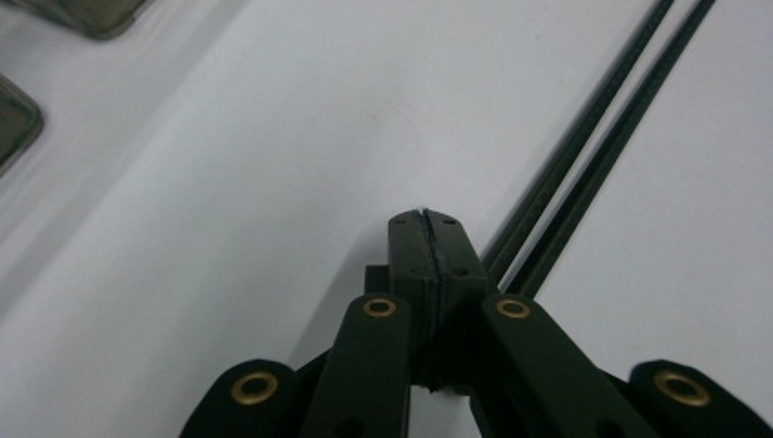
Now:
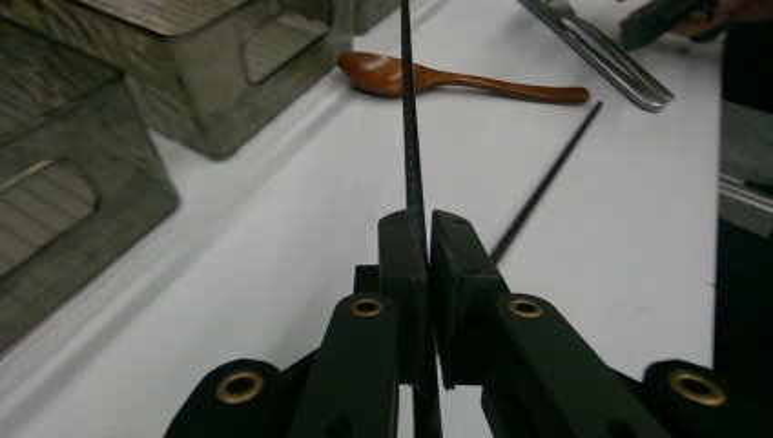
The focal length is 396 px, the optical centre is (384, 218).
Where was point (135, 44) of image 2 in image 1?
out of view
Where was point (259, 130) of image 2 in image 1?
out of view
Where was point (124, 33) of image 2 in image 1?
out of view
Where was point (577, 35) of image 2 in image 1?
out of view
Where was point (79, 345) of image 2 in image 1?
out of view
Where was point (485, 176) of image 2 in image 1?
[539, 30]
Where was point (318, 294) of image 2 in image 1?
[297, 254]
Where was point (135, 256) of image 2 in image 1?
out of view
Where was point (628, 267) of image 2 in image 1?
out of view
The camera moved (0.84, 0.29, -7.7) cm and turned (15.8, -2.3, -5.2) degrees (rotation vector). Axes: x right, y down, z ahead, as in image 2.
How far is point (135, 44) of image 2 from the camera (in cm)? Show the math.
Match in image 1: out of view, so can't triangulate
Depth by eye ≈ 18.6 cm
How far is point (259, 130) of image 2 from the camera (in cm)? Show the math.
Match in image 1: out of view, so can't triangulate
Depth by eye ≈ 24.7 cm
